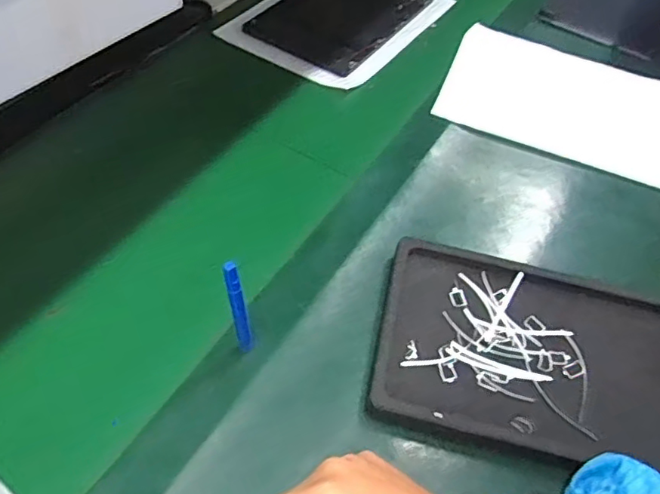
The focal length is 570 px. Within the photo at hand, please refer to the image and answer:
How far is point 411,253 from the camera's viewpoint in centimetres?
47.7

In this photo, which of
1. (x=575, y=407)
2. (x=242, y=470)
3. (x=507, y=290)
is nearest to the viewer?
(x=242, y=470)

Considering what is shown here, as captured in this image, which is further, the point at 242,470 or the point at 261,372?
the point at 261,372

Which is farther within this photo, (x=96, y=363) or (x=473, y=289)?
(x=473, y=289)

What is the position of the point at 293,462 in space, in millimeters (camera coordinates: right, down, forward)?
(-24, 141, 380)

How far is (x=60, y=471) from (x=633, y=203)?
513 millimetres

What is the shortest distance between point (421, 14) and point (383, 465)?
58.3cm

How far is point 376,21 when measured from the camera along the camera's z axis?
715 millimetres

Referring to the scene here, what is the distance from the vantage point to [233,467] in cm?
37.1

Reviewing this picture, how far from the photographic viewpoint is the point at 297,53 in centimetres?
67.3

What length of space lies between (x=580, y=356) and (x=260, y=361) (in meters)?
0.239

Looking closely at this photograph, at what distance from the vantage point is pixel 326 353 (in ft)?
1.398

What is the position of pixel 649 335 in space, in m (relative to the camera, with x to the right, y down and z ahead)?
(0.247, 0.069, 0.445)

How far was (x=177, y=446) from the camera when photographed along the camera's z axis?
0.381m

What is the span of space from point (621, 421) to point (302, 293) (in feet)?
0.822

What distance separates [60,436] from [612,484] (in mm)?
352

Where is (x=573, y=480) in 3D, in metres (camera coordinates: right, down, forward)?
(0.156, 0.149, 0.371)

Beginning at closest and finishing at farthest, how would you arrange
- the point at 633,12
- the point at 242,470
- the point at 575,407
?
the point at 242,470, the point at 575,407, the point at 633,12

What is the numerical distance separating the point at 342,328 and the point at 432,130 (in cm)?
26.2

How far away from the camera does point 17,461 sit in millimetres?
375

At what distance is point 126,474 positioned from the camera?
36.8 centimetres

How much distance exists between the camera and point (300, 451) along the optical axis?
0.385 m
